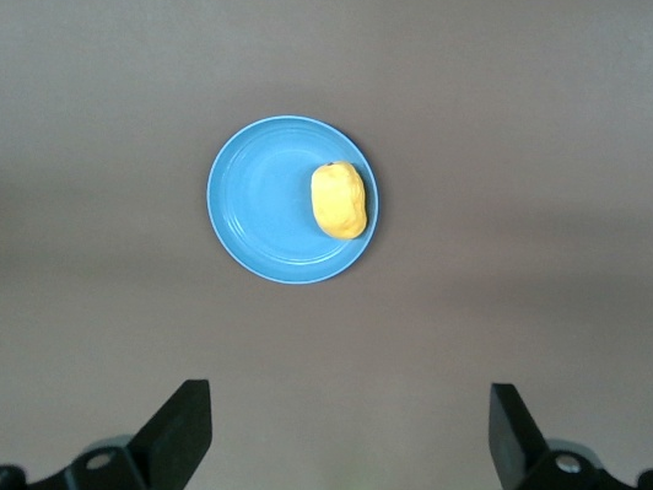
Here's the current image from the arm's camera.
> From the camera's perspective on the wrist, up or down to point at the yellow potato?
up
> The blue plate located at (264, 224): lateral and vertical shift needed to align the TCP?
left: 13.1 centimeters and up: 0.7 centimeters
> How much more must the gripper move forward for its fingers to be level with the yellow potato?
~36.1 centimeters
